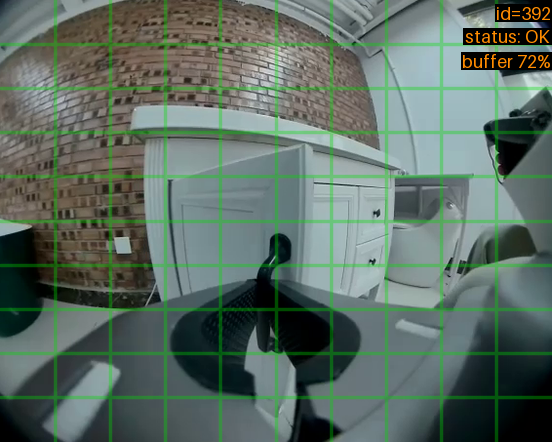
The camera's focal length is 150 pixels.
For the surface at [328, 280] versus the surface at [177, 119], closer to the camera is the surface at [177, 119].
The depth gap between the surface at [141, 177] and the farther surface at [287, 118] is 0.301 m.
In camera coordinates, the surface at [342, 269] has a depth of 0.520 m.
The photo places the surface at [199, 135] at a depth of 0.248 m.
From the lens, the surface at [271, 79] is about 0.738 m away.
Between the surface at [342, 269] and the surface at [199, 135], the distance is 0.604 m.
